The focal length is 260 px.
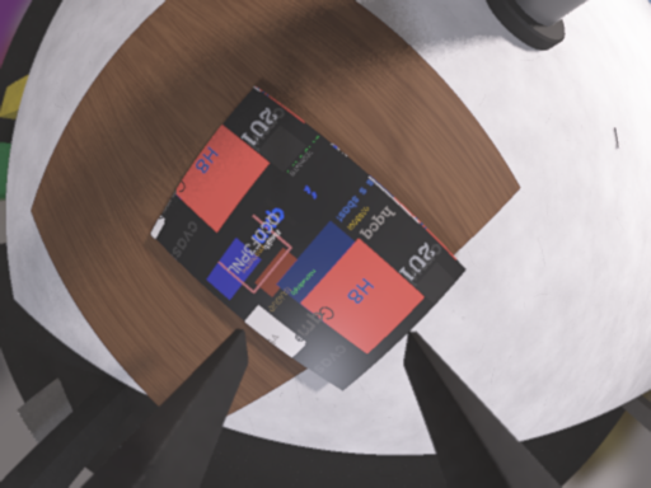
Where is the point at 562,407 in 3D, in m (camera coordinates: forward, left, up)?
(0.201, -0.326, -0.224)

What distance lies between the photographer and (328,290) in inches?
6.37

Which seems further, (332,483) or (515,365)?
(332,483)

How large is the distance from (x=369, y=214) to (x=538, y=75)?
0.691ft

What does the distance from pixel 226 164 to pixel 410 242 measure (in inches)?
4.87

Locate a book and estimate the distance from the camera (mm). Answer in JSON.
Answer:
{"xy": [304, 243], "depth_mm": 157}

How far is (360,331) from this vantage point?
0.545 feet

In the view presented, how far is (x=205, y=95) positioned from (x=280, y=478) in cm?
207.5

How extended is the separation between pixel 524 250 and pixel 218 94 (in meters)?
0.265

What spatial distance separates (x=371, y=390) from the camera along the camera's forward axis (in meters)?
0.194

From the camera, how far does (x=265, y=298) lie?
164 millimetres

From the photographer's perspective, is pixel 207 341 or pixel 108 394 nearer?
pixel 207 341

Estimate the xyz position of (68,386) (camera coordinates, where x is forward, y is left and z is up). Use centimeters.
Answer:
(129.3, 236.6, -131.5)

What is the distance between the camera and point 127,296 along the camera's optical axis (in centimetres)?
18.6

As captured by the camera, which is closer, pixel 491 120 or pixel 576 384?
pixel 491 120

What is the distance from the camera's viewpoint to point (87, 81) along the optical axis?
15.4 centimetres

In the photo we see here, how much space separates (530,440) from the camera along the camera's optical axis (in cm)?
120.7

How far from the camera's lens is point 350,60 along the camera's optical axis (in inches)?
5.91
